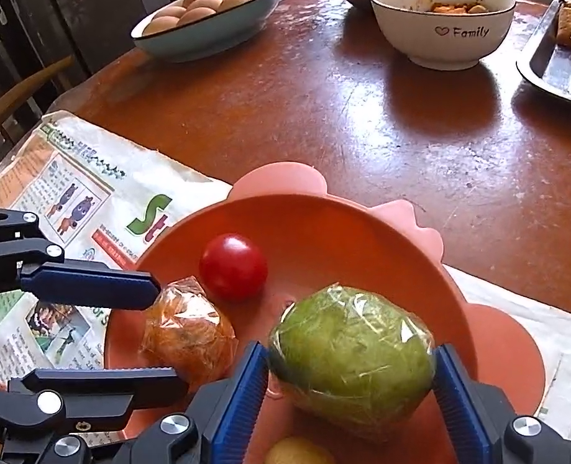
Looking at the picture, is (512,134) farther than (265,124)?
No

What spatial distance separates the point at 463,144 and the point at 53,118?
0.437 meters

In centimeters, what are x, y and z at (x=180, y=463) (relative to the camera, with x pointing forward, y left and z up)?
(7.0, 2.5, -4.9)

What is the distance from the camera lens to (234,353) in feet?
0.463

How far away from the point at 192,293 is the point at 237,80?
0.794ft

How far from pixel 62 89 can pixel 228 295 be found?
1.176m

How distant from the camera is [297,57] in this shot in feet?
1.080

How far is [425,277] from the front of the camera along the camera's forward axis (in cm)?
13.2

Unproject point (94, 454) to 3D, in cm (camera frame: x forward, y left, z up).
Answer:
(7.2, 4.9, -5.1)

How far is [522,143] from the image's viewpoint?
196 mm

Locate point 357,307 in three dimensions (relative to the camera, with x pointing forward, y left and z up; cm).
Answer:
(10.8, -2.1, -2.2)

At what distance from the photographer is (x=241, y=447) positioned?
3.39 inches

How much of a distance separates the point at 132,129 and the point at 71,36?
1.000 meters

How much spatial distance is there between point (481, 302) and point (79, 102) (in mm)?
495

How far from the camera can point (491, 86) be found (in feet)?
0.784

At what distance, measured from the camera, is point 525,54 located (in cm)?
22.9

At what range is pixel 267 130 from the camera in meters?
0.258

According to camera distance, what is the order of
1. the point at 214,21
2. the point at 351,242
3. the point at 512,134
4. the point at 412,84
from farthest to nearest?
1. the point at 214,21
2. the point at 412,84
3. the point at 512,134
4. the point at 351,242

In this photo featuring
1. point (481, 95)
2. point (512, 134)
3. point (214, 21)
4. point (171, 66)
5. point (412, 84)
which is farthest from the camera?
point (171, 66)

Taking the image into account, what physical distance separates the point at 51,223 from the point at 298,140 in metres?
0.204

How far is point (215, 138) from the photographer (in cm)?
26.9

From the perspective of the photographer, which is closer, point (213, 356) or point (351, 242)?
point (213, 356)
